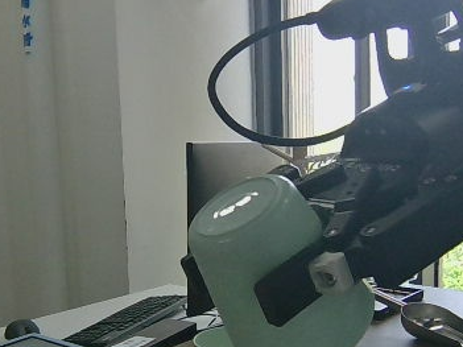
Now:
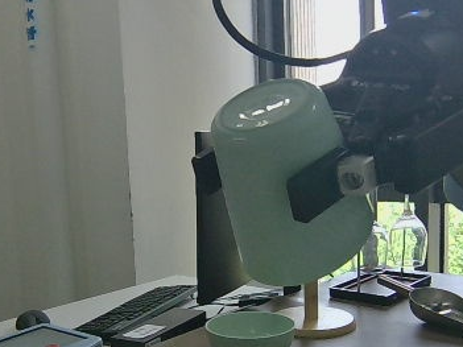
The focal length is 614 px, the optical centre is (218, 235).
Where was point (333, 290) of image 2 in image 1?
hidden
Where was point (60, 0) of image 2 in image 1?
[56, 7]
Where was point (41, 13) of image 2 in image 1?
[37, 20]
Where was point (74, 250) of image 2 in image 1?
[67, 257]
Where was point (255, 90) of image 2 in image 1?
moved
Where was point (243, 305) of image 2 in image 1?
hidden
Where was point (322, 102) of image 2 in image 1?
moved
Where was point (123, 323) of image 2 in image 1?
[113, 334]
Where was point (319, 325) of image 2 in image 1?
hidden
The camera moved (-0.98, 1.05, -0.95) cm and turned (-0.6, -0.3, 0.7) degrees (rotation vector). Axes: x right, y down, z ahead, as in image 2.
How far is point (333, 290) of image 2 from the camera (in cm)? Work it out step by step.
Match in image 1: hidden, so can't triangulate
Depth by eye ≈ 124.8 cm
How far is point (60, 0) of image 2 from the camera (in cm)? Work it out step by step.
Match in image 1: (56, 7)
Lens distortion: small
Without the rotation = (56, 7) rotated by (0.6, 0.3, -0.7) degrees = (56, 2)
Parallax in x = 56 − 60 = -4 px, too small to triangulate
Depth by eye ≈ 254.9 cm
